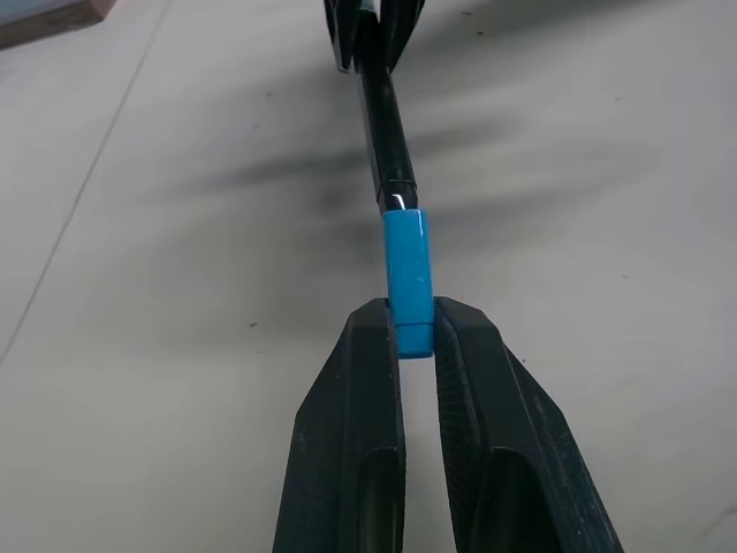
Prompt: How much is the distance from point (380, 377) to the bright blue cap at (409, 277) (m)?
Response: ~0.034m

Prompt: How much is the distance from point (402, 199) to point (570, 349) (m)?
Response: ~0.071m

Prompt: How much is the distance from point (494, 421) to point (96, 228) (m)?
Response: ~0.234m

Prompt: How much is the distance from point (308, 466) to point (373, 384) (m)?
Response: ~0.015m

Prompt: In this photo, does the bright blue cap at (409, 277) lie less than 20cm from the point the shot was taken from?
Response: yes

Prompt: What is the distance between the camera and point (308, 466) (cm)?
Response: ~6.0cm

